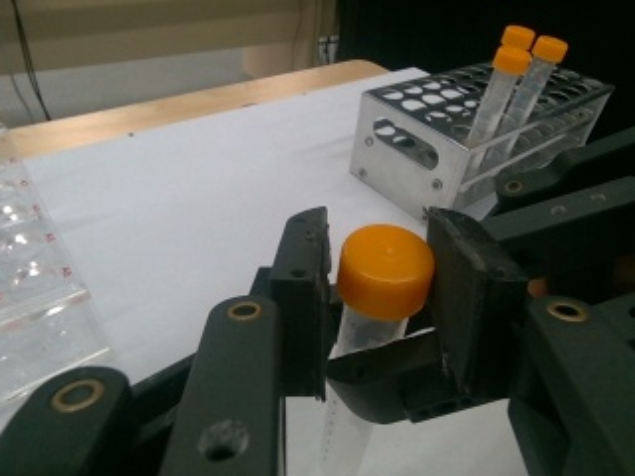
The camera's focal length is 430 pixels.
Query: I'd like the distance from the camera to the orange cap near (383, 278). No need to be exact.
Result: about 9 cm
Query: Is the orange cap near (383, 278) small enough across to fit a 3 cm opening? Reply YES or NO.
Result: YES
